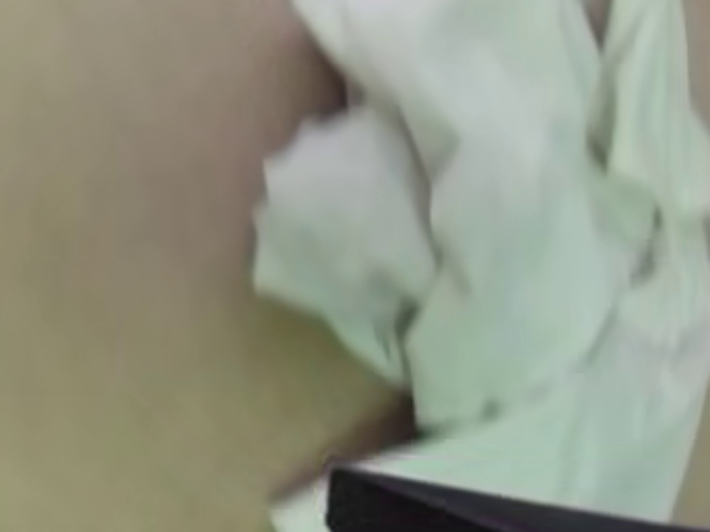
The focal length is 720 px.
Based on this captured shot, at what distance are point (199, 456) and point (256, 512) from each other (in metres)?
0.03

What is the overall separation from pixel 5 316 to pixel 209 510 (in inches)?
3.74

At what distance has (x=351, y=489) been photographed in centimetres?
10.8

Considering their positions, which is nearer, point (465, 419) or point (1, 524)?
point (1, 524)

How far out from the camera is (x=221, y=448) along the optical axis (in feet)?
0.78

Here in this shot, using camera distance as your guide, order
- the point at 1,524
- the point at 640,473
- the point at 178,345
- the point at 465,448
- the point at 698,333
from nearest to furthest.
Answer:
the point at 1,524, the point at 178,345, the point at 465,448, the point at 640,473, the point at 698,333

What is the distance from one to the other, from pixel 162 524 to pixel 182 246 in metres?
0.10

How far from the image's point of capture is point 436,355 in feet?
0.86

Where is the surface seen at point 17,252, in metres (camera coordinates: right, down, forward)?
(-0.110, -0.005, 0.216)

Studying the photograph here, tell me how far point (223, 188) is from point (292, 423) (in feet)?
0.30

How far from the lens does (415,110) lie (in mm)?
268

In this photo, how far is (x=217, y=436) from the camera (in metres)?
0.24

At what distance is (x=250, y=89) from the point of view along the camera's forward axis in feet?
0.94

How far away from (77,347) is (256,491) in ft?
0.26

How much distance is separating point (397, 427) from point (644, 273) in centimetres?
19.8

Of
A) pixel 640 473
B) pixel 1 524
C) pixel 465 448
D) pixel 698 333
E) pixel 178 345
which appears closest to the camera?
pixel 1 524

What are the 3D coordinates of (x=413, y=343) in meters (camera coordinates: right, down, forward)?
(0.022, 0.028, 0.262)

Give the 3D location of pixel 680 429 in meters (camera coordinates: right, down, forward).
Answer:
(0.195, 0.089, 0.378)

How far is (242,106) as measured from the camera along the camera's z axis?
0.28m

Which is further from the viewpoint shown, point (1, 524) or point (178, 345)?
point (178, 345)

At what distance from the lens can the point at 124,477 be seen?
21.6 centimetres

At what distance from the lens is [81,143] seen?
240 millimetres

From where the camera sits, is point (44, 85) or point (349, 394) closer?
point (44, 85)
